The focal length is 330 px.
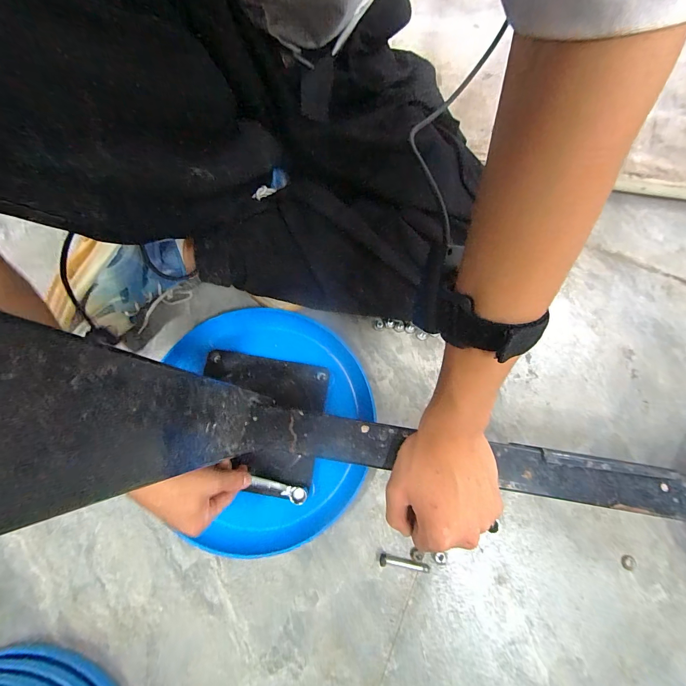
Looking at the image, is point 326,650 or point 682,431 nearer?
point 326,650

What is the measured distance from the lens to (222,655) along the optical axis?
37.7cm

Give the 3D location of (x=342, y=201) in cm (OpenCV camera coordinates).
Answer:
(-0.1, -15.8, 36.7)

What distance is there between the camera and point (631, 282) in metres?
0.491

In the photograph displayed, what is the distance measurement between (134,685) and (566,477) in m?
0.510

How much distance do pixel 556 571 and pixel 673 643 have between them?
145mm

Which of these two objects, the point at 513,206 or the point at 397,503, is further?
the point at 397,503

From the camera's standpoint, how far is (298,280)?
15.52 inches

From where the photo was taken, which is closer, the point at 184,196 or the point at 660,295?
the point at 184,196

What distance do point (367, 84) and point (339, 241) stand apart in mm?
163

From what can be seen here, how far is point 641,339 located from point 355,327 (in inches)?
16.00

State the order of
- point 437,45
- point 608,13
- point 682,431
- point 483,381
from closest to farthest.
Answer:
point 608,13, point 483,381, point 682,431, point 437,45

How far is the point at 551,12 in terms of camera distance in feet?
0.418

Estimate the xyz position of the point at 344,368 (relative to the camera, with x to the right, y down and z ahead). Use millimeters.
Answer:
(2, 34, 438)

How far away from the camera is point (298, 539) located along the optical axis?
380mm

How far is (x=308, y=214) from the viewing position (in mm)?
374

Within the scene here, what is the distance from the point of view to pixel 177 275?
396 mm

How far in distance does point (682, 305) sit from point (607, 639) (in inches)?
17.81

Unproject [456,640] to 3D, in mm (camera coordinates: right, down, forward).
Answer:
(131, 344, 382)

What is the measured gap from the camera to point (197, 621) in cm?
38.5

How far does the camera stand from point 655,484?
0.294 meters

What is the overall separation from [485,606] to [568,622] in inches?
3.81

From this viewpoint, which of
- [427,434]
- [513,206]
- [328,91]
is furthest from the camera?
[328,91]
